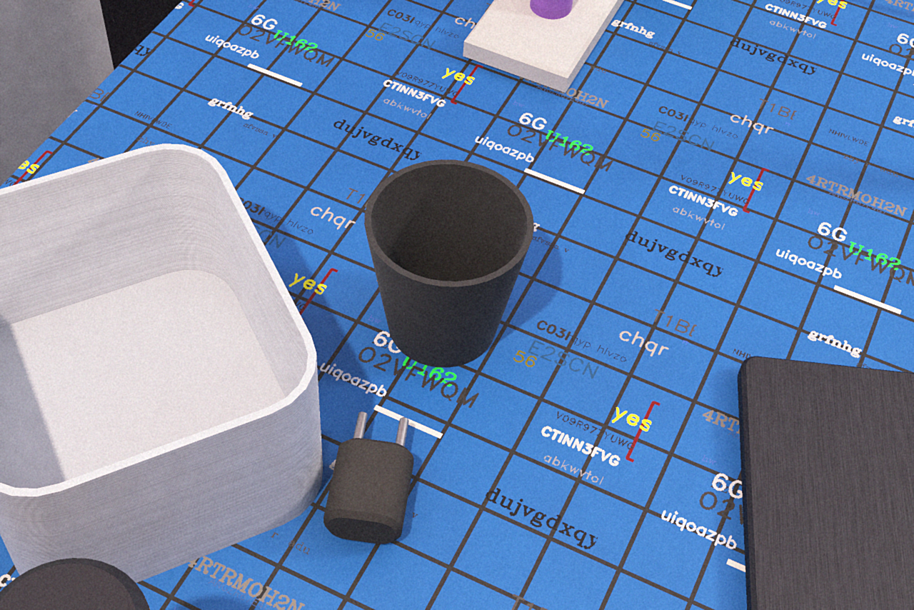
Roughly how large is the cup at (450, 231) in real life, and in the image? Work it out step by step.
True size ≈ 9.5 cm
Edge pixels: (434, 160), (480, 355)
Size in the image = √((480 − 434)² + (355 − 160)²) = 200 px
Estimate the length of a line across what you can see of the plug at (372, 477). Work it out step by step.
True size ≈ 3.3 cm
Edge pixels: (333, 471), (409, 484)
Size in the image = √((409 − 333)² + (484 − 471)²) = 77 px
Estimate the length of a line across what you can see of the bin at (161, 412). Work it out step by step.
True size ≈ 18.8 cm
Edge pixels: (161, 144), (161, 572)
Size in the image = 572 − 144 = 428 px
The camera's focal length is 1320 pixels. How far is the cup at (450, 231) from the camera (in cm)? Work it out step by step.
Distance from the camera = focal length × true size / size in the image = 1320 × 9.5 / 200 = 62.7 cm
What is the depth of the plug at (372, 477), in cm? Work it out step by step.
Distance from the camera = focal length × true size / size in the image = 1320 × 3.3 / 77 = 56.6 cm
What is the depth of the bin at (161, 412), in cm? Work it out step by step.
Distance from the camera = focal length × true size / size in the image = 1320 × 18.8 / 428 = 58.0 cm
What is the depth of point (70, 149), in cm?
71.0
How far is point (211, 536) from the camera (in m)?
0.56
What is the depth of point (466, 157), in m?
0.72
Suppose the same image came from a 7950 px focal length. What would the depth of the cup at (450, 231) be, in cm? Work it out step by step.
Distance from the camera = focal length × true size / size in the image = 7950 × 9.5 / 200 = 377.6 cm
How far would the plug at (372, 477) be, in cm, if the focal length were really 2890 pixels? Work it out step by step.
Distance from the camera = focal length × true size / size in the image = 2890 × 3.3 / 77 = 123.9 cm
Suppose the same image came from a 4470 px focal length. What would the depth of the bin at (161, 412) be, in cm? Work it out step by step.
Distance from the camera = focal length × true size / size in the image = 4470 × 18.8 / 428 = 196.3 cm
